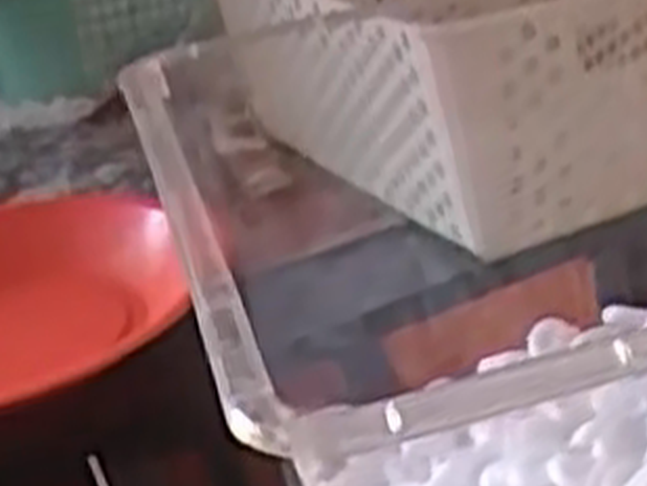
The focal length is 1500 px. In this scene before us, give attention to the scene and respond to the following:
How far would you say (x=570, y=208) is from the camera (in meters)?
0.672

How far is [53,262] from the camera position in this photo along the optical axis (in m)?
0.739

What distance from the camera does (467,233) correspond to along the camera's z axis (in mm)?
669

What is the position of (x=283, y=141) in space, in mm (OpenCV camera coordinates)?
(-21, -54, 811)

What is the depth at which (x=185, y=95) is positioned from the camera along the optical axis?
2.877ft

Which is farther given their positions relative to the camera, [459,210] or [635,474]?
[459,210]

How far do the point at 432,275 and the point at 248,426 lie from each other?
40.2 cm

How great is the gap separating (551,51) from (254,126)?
23.6 cm

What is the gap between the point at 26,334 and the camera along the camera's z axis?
0.718m

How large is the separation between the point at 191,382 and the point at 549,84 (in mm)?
201

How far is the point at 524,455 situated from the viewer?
46.6cm

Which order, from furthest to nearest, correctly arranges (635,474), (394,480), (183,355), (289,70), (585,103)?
(289,70)
(585,103)
(183,355)
(394,480)
(635,474)

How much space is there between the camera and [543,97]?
2.110ft

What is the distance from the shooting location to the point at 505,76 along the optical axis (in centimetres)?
63.3

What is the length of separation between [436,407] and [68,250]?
18.84 inches

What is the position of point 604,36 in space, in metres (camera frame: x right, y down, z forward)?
(0.122, -0.090, 0.646)

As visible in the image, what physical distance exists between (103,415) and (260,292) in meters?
0.112

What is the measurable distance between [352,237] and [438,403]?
42.3 cm

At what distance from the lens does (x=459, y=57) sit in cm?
62.0

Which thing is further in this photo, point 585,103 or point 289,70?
point 289,70

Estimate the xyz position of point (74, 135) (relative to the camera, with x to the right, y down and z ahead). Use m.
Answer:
(-0.132, -0.057, 0.826)

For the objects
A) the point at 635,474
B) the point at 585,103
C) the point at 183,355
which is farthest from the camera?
the point at 585,103

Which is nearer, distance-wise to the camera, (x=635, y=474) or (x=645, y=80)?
(x=635, y=474)
